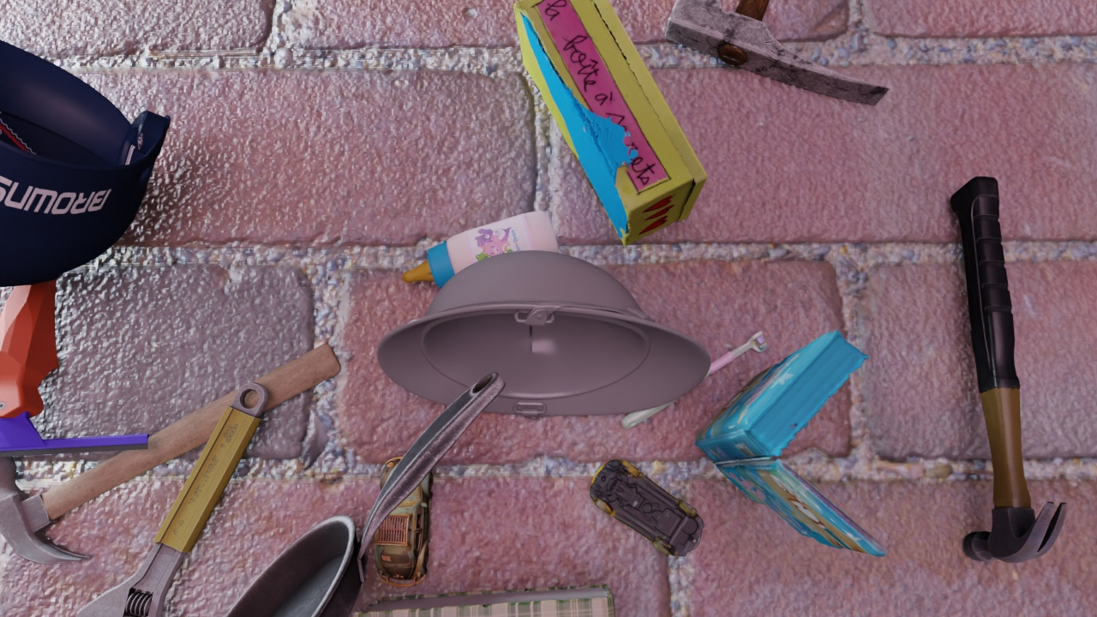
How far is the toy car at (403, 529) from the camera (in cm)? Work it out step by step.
Edges: (400, 457), (390, 585)
Actual span parallel to the image plane ~ 11.2 cm
Span in the image = sqrt((400 - 390)**2 + (585 - 457)**2) = 128 px
Focal length ~ 790 px
Depth = focal length * actual span / span in the image = 790 * 11.2 / 128 = 69.1 cm
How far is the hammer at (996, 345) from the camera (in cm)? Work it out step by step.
Edges: (993, 177), (1010, 562)
Actual span parallel to the image plane ~ 33.0 cm
Span in the image = sqrt((1010 - 993)**2 + (562 - 177)**2) = 385 px
Depth = focal length * actual span / span in the image = 790 * 33.0 / 385 = 67.7 cm
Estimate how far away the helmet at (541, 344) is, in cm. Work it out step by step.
Edges: (375, 355), (710, 355)
Actual span parallel to the image plane ~ 28.5 cm
Span in the image = 710 - 375 = 335 px
Depth = focal length * actual span / span in the image = 790 * 28.5 / 335 = 67.2 cm
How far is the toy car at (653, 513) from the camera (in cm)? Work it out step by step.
Edges: (596, 472), (698, 544)
Actual span parallel to the image plane ~ 10.9 cm
Span in the image = sqrt((698 - 596)**2 + (544 - 472)**2) = 125 px
Depth = focal length * actual span / span in the image = 790 * 10.9 / 125 = 68.9 cm
